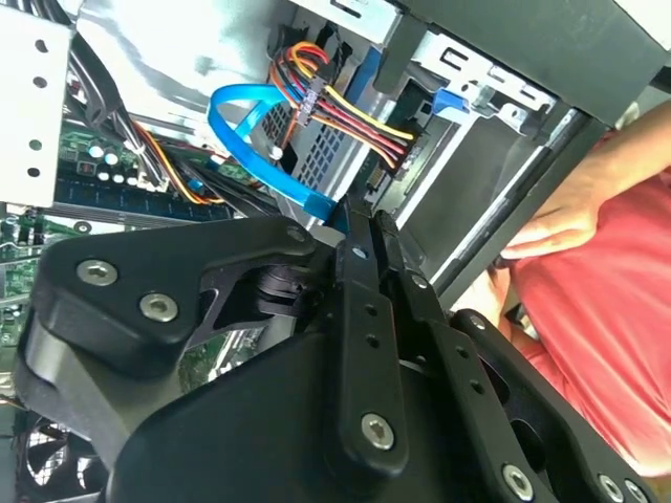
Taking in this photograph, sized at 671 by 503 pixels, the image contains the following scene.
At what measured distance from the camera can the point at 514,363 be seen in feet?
0.341

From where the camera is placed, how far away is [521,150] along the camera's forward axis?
217mm

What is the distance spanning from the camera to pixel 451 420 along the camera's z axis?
76 mm

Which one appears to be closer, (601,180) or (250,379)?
(250,379)

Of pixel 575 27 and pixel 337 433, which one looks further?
pixel 575 27

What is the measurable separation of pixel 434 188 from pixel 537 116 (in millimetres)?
97

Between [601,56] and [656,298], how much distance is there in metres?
0.568

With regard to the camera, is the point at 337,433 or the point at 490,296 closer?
the point at 337,433

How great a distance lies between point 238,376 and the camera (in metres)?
0.069

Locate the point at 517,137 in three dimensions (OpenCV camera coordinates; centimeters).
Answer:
(10.0, -6.1, 22.6)

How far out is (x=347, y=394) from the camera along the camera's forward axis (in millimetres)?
66

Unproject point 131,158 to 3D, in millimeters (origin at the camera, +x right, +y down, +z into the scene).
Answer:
(-142, -64, 291)

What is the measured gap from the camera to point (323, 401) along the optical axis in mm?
70

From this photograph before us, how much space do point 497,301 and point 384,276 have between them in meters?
0.478

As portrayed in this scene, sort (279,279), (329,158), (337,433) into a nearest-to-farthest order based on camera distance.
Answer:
1. (337,433)
2. (279,279)
3. (329,158)

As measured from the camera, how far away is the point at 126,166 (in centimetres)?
29.2

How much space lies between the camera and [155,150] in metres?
0.236

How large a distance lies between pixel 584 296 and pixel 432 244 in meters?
0.538

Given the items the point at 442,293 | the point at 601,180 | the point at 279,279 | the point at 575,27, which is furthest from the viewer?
the point at 601,180

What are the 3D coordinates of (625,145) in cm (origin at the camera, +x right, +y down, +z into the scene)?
(36.4, -13.0, 51.2)

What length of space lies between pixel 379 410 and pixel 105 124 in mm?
211

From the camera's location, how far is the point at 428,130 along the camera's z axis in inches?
7.38

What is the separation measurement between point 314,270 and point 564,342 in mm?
742
